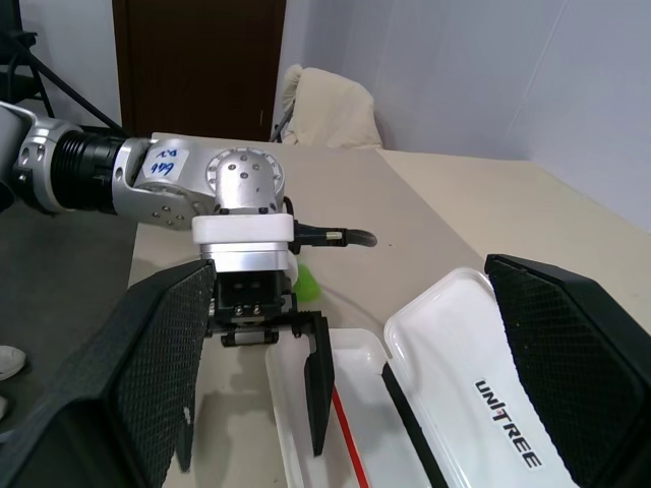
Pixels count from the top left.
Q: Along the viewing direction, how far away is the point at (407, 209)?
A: The point at (407, 209) sits about 545 millimetres away.
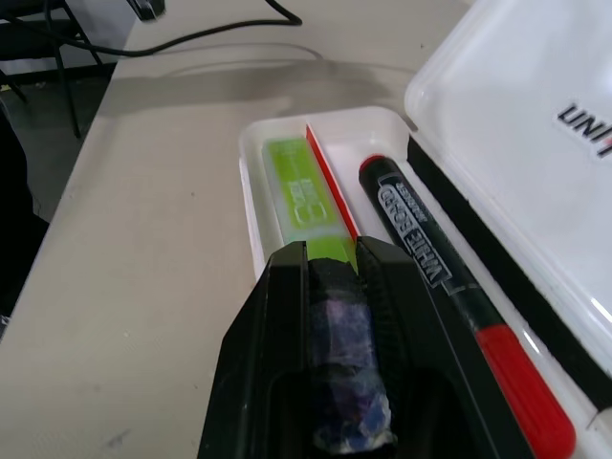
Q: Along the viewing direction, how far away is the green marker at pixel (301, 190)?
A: The green marker at pixel (301, 190) sits about 167 millimetres away.
